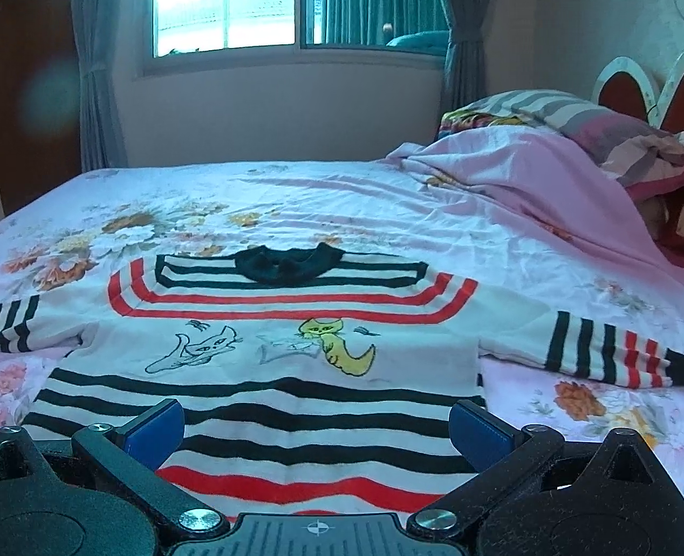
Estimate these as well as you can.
Checking: how far is the spot at column 450, row 8 from my camera right now, in centimeters? Number only. 160.6
Does the spot at column 330, row 229 or the spot at column 340, row 395 sit farther from the camera? spot at column 330, row 229
Along the viewing direction, how far away is the spot at column 577, row 329, in centimeters? Number only. 47.1
